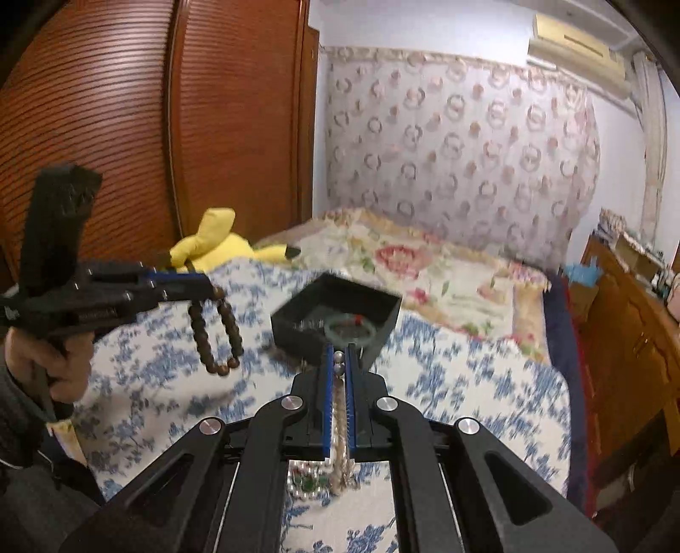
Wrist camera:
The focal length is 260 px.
| the surface at (502, 427) depth (from camera) (centimeters) | 23.4 |
| farther of the surface at (240, 210) and the surface at (373, 326) | surface at (240, 210) |
| farthest of the surface at (425, 409) and the surface at (364, 221) | surface at (364, 221) |
